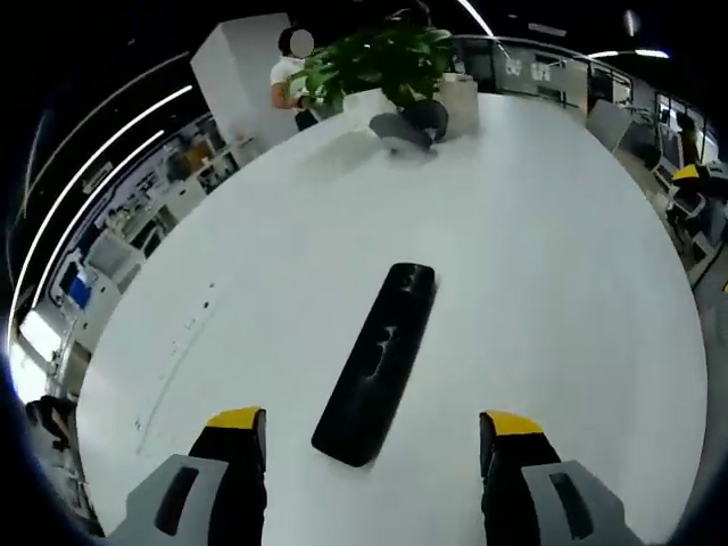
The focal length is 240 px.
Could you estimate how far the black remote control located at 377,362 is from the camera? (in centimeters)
The camera sees the black remote control located at 377,362 at a depth of 15.4 cm.
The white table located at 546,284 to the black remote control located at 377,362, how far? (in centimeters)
The actual distance between the white table located at 546,284 and the black remote control located at 377,362 is close to 15.2 cm.
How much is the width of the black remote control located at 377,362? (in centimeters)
The black remote control located at 377,362 has a width of 4.2 cm.
